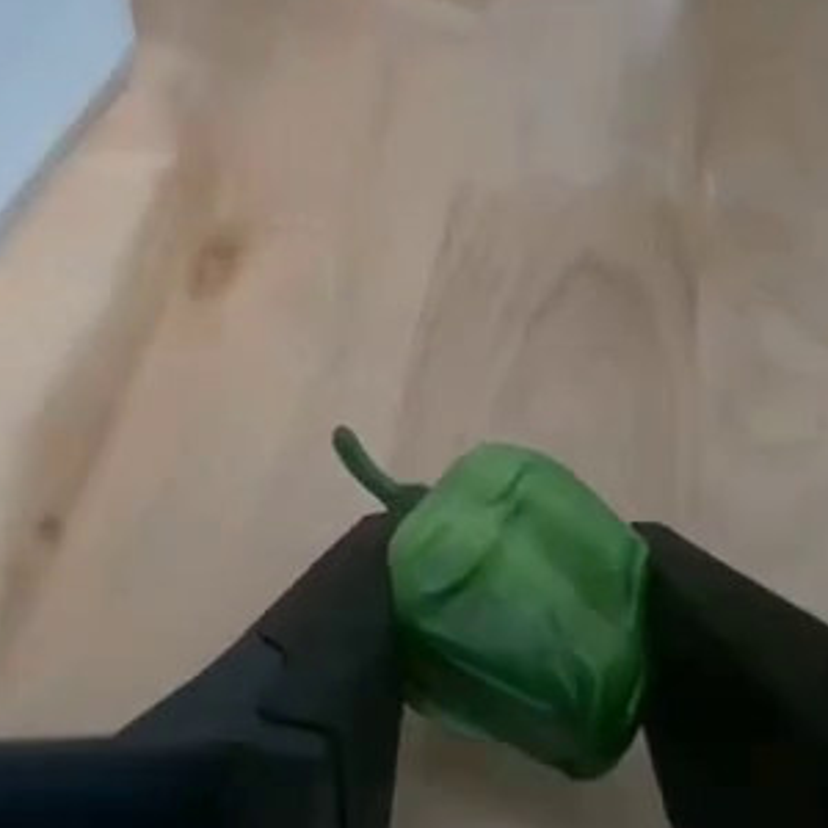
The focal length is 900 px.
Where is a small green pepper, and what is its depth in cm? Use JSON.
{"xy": [514, 603], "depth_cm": 8.7}
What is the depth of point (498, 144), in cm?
18.4
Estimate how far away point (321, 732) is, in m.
0.059
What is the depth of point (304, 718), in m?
0.061
